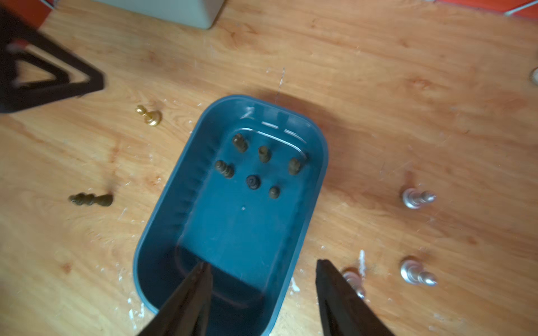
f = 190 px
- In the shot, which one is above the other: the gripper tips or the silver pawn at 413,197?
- the silver pawn at 413,197
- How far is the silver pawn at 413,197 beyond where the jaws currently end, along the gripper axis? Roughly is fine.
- around 13 cm
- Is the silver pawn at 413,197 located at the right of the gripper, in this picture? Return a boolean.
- true
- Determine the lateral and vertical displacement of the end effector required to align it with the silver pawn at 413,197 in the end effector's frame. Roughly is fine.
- right by 19 cm, down by 6 cm
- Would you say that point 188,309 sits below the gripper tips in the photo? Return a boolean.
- true
